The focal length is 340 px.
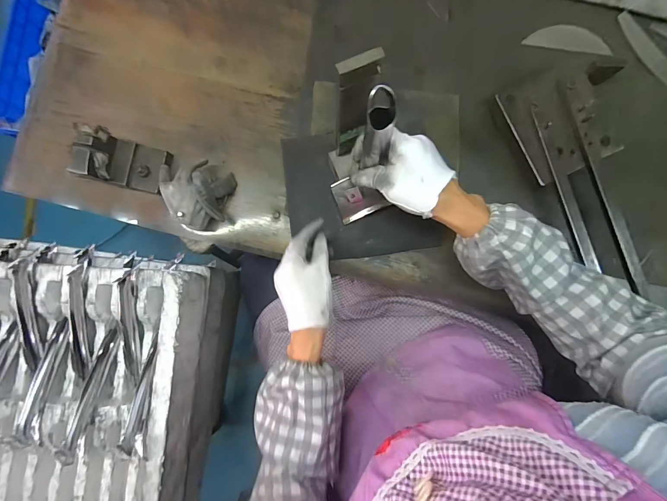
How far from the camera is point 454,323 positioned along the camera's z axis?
0.506 m

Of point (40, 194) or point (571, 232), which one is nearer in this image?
point (571, 232)

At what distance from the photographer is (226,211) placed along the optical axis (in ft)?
1.640

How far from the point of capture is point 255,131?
50.2 centimetres

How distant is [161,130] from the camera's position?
50.5 centimetres

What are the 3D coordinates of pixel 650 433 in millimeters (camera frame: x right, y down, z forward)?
(194, 112, 208)

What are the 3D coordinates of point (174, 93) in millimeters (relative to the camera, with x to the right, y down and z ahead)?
(-240, -236, 512)

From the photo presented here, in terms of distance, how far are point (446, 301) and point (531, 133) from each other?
0.270 meters

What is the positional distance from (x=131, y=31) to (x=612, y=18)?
72.2 cm

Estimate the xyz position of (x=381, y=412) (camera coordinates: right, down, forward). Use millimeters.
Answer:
(59, 200, 420)

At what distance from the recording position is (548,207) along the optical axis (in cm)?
46.6

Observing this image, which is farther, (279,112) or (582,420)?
(279,112)

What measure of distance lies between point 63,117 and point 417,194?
529mm

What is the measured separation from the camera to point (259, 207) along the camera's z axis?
495mm

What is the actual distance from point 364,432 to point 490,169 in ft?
1.293

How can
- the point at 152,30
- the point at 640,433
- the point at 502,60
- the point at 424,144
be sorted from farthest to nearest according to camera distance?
the point at 152,30
the point at 502,60
the point at 424,144
the point at 640,433

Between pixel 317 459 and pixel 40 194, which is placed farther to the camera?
pixel 40 194

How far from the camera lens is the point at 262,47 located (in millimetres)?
516

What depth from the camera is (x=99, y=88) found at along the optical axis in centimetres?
51.7

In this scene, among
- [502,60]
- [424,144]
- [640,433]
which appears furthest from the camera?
[502,60]

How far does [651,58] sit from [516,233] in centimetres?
40.7

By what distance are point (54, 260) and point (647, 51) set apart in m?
0.993

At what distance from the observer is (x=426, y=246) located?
48.7cm
